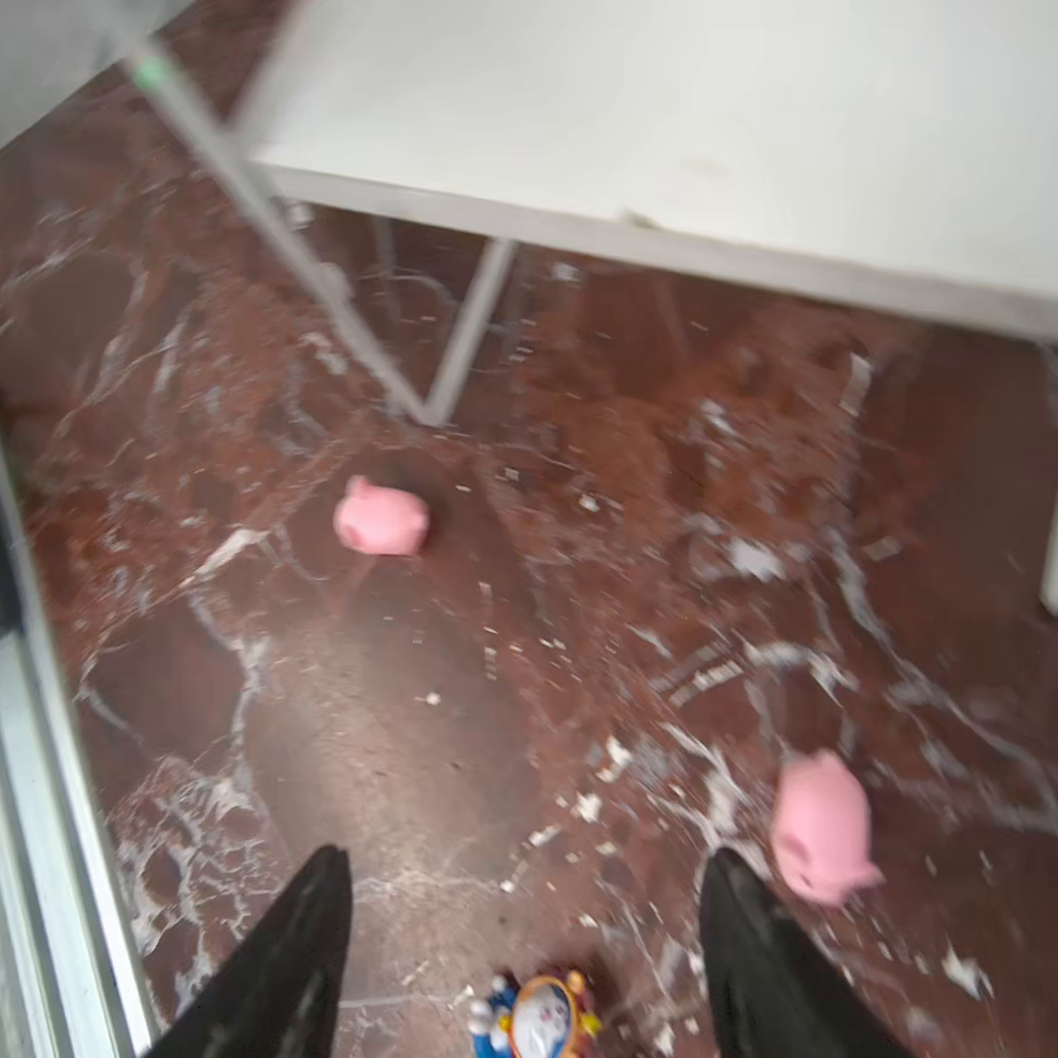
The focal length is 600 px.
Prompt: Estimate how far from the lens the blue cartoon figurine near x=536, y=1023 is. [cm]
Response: It's about 22.0 centimetres away.

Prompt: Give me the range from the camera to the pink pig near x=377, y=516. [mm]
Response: 285 millimetres or so.

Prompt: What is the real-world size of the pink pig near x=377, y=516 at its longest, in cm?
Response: It's 4.5 centimetres long.

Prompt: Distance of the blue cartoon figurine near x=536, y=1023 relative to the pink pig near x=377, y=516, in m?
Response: Around 0.202 metres.

